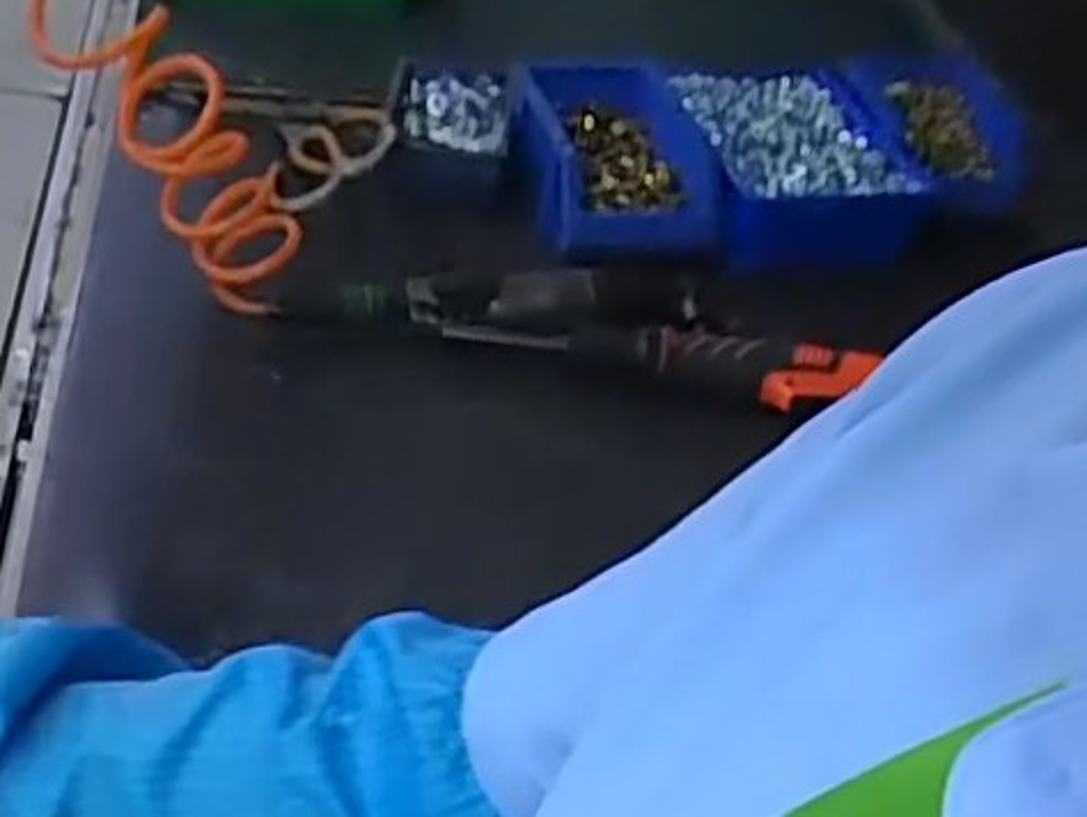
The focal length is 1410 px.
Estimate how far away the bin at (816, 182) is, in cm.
102.9
